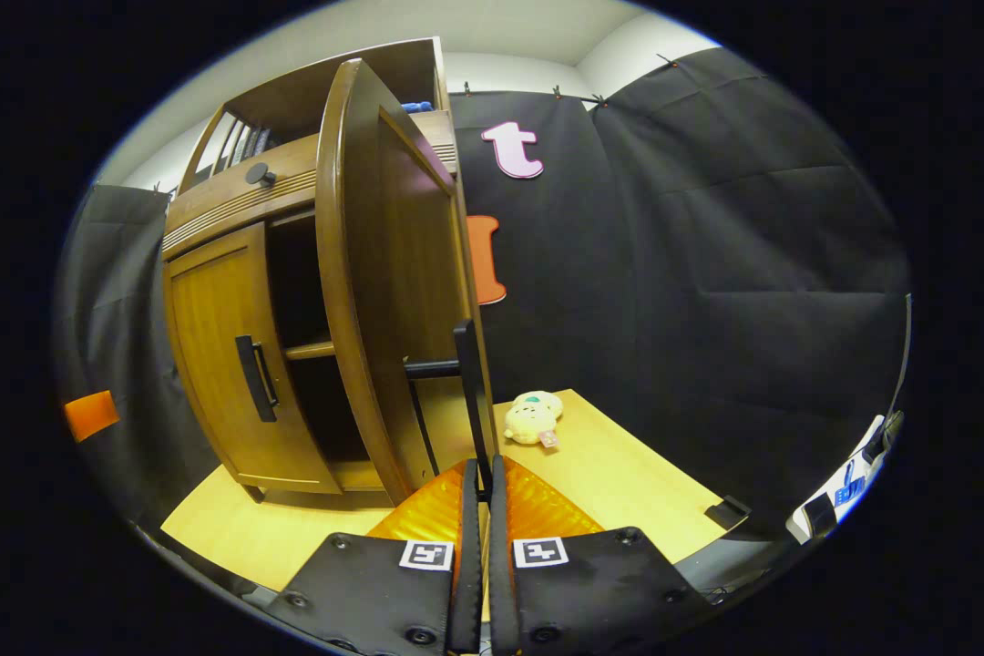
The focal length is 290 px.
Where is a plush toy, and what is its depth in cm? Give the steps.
Pixel: (532, 419)
Opposite edges: (505, 413), (557, 421)
Apparent size = √((557 - 505)² + (421 - 413)²) = 53 px
Actual size ≈ 14.3 cm
Distance = focal length × actual size / apparent size = 290 × 14.3 / 53 = 78.2 cm
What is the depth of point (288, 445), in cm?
38.4
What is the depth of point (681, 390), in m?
0.803
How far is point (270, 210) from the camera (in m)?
0.304
